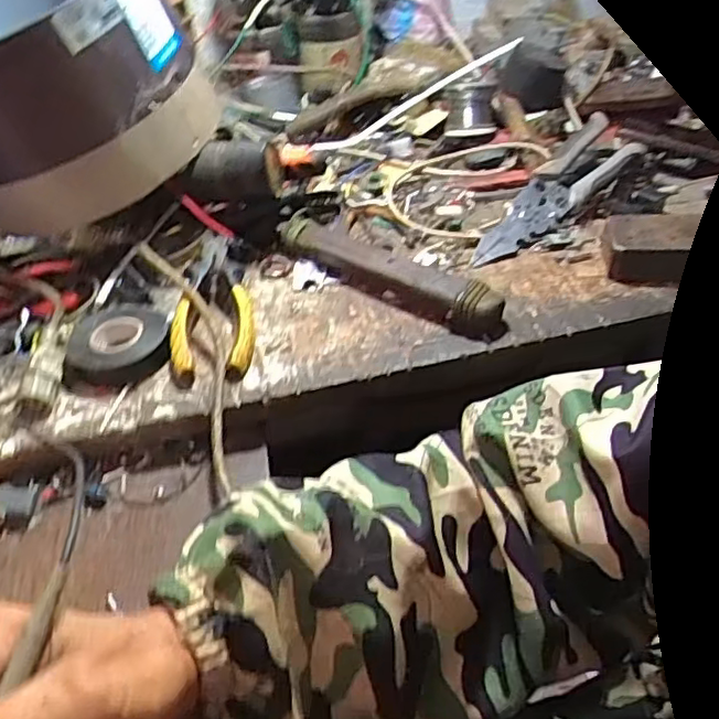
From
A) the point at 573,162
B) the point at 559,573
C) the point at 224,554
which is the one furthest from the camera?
the point at 573,162

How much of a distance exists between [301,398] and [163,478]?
10.7 cm

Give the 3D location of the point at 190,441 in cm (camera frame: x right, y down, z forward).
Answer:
(-11.9, 5.8, 49.3)

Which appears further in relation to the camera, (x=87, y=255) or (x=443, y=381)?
(x=87, y=255)

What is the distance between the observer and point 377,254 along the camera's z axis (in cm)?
57.1

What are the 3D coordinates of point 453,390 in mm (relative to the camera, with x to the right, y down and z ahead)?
(70, 23, 523)

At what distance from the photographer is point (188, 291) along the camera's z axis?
1.742 feet

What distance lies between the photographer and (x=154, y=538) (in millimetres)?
443

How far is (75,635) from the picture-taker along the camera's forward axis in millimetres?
270

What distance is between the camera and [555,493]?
1.293 ft

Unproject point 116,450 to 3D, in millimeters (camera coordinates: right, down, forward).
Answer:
(-166, 62, 481)

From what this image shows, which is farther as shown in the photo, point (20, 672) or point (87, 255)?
point (87, 255)

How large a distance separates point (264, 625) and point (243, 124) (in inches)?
23.92

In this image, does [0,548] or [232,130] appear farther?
[232,130]

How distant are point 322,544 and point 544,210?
39.0 cm

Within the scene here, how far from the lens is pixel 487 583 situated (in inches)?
16.28

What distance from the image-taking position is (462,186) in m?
0.68

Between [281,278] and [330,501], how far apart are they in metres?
0.27

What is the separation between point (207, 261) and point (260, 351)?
10.3 cm

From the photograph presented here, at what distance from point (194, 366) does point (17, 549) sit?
0.16 metres

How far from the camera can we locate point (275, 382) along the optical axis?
0.49m

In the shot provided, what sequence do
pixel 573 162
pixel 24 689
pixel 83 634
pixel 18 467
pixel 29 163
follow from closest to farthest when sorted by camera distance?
pixel 24 689 < pixel 83 634 < pixel 18 467 < pixel 29 163 < pixel 573 162

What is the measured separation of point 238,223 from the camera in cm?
61.0
